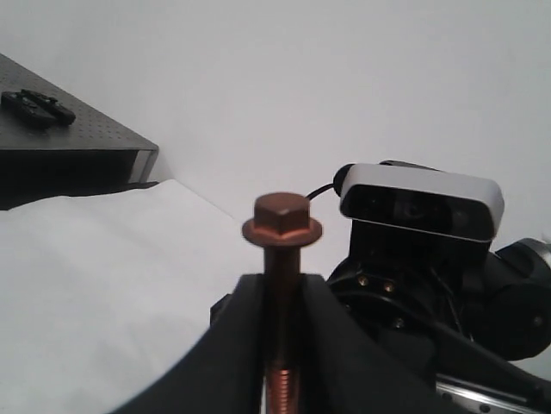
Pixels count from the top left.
Question: Let me know the depth of the bolt @ (282,228).
Answer: I'd say 9.9 cm.

Question: What's the as-the-crow-flies distance from point (368,388) to the bolt @ (282,228)?
Answer: Close to 4.2 cm.

Question: Looking at this photo, what's the depth of point (234,122)?
Answer: Approximately 80.8 cm.

Question: Point (261,225) — depth?
Answer: I'd say 10.2 cm.

Question: Depth to point (298,356), please.
Answer: I'd estimate 10.7 cm.

Question: Now find how far point (395,349) is from point (298,356).
Answer: 9.3 cm or so.

Question: Between point (279,63) and point (395,349), which is further from where the shot was taken?
Answer: It's point (279,63).

Question: Where along the depth axis is point (368,388), counting from the camera?
Answer: About 6.5 cm from the camera.

